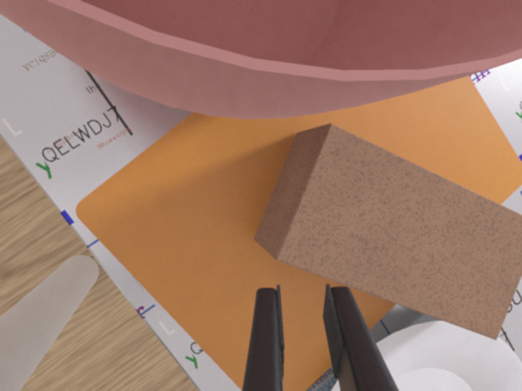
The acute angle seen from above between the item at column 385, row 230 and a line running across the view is 22°.
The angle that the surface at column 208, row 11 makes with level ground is 0°.
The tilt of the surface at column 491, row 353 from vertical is 77°.
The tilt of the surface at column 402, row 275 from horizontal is 0°.
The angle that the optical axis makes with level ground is 76°.
